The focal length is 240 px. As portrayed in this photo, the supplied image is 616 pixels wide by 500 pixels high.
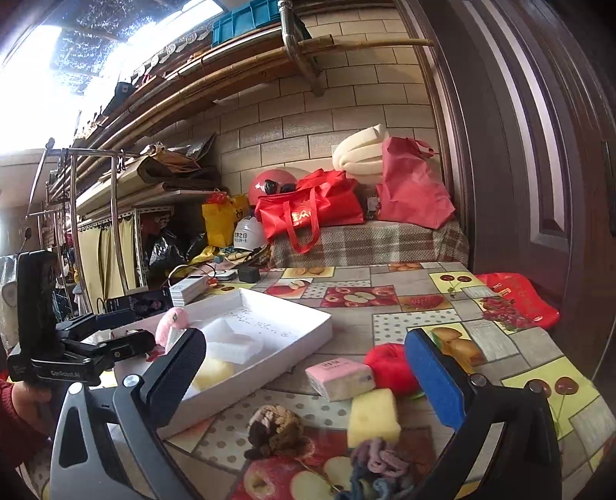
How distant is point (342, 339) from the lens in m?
0.353

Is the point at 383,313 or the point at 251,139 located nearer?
the point at 383,313

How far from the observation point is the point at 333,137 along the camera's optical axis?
109.3 cm

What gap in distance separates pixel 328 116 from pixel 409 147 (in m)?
0.515

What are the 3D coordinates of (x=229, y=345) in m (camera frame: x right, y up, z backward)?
(-0.091, -0.101, -0.263)

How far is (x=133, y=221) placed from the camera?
1.014m

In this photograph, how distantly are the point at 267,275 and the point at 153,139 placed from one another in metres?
1.625

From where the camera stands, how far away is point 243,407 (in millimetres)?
220

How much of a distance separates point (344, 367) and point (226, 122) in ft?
4.885

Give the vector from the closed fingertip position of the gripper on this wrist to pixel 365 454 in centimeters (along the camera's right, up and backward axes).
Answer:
(4.4, -10.8, 0.1)

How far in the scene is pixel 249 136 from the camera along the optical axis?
121.0 cm

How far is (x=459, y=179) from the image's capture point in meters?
0.726

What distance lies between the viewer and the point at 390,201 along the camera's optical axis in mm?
768

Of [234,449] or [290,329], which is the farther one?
[290,329]

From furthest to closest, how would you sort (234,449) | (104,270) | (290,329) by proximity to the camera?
(104,270)
(290,329)
(234,449)

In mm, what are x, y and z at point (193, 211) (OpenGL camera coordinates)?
(-676, 300, -1301)

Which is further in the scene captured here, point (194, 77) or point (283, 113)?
point (283, 113)

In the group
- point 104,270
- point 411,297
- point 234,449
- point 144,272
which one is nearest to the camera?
point 234,449

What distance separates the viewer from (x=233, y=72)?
756mm

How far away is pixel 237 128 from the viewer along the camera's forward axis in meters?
1.217

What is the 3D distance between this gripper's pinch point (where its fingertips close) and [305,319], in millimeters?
258

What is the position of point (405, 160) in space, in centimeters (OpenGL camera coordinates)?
(35.0, 35.2, -72.5)

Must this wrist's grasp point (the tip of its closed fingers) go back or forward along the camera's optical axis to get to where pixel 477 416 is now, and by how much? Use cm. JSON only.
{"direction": "back", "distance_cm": 8.3}

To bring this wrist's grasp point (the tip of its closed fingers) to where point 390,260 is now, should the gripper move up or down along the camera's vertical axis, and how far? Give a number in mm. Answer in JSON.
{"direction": "up", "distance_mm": 38}

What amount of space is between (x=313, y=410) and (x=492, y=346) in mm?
259

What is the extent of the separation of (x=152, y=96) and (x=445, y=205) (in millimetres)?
1452

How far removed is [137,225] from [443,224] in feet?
4.558
